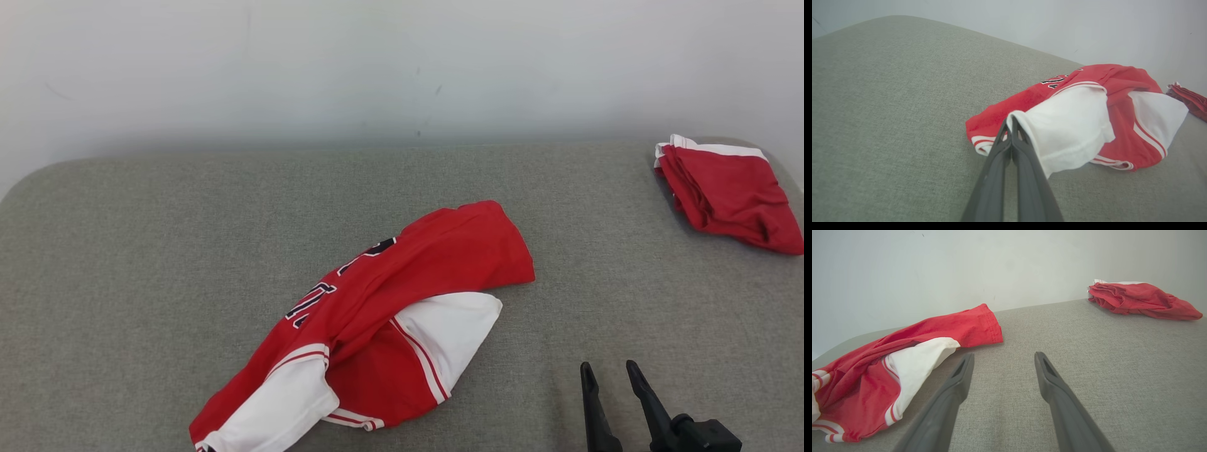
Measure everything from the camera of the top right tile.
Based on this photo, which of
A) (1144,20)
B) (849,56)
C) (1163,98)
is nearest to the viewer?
(849,56)

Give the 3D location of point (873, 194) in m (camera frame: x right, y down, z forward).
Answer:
(-0.110, 0.062, 0.113)

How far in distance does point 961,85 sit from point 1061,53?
1.720ft

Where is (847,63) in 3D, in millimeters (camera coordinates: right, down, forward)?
(-222, -75, 188)

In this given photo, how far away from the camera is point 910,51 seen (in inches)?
9.40

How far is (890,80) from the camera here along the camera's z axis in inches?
7.24

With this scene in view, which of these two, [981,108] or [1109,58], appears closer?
[981,108]

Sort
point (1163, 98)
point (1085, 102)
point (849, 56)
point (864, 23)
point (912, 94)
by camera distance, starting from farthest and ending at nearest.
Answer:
point (864, 23), point (1163, 98), point (849, 56), point (912, 94), point (1085, 102)

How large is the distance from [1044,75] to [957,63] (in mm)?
157

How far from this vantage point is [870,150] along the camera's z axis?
0.130 metres

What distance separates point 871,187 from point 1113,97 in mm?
289

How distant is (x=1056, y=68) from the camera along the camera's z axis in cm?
33.4

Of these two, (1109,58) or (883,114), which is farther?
(1109,58)

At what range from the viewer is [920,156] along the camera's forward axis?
0.139 meters

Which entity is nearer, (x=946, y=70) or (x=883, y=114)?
(x=883, y=114)

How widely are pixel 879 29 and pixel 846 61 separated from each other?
0.133 m

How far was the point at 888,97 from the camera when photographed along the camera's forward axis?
168 millimetres

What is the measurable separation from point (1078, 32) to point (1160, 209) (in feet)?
1.898

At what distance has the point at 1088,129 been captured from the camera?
12.9cm

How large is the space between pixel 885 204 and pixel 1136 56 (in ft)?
2.777

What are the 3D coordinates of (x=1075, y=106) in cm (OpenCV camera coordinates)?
(6.1, -1.1, 14.0)

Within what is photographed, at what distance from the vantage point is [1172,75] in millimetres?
633

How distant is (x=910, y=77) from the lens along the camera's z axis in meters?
0.196
